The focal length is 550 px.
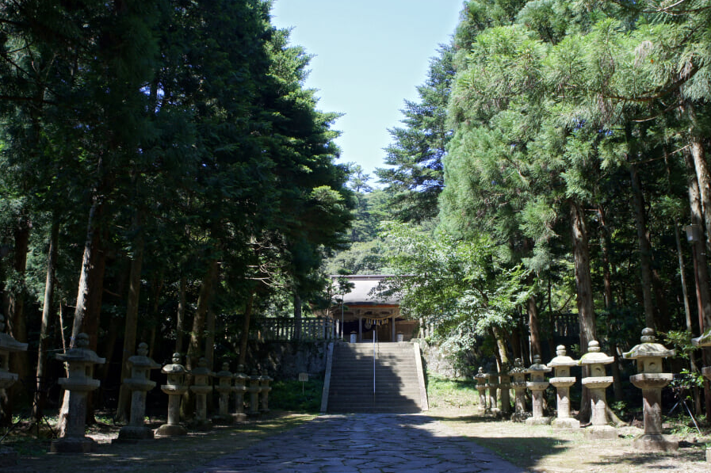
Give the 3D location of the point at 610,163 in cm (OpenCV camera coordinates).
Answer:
(429, -123, 919)

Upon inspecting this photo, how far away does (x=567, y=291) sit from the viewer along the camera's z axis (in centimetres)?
1717

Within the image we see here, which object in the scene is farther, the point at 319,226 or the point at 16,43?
the point at 319,226

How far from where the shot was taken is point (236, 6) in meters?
11.4

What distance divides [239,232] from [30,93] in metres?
4.25

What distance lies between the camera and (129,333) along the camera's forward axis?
29.9ft

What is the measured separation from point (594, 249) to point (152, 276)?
1045 cm

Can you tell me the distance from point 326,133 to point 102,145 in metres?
11.2

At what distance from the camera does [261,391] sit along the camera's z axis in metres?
16.4

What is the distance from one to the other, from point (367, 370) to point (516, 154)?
11.6m

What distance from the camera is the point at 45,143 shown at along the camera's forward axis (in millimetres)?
7464

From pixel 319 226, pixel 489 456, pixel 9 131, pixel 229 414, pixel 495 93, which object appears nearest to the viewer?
pixel 489 456

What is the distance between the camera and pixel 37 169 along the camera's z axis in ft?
25.8

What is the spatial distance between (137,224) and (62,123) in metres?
2.76

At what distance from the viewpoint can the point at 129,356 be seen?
9072 millimetres

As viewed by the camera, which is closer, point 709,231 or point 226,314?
point 709,231

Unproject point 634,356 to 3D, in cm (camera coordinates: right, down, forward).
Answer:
(334, 144, 656)

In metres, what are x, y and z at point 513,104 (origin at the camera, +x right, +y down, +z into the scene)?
(3.21, -2.70, 11.12)

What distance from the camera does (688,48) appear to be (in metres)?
5.87

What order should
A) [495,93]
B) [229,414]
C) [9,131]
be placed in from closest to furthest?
[9,131], [495,93], [229,414]

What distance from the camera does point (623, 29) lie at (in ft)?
29.0

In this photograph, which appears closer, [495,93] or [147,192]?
[147,192]

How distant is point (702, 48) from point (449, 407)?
45.5ft
